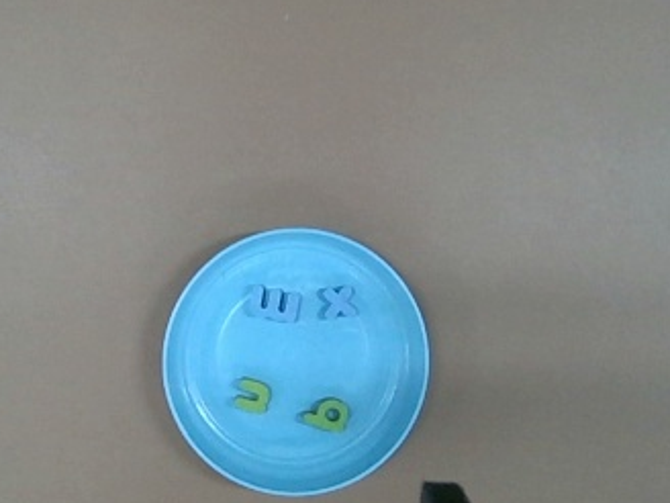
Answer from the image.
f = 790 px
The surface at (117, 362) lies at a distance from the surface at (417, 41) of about 0.344 m.
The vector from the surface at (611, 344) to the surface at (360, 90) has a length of 0.286 m.
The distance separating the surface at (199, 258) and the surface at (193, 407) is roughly 0.113 m.
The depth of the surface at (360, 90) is 0.626 m.
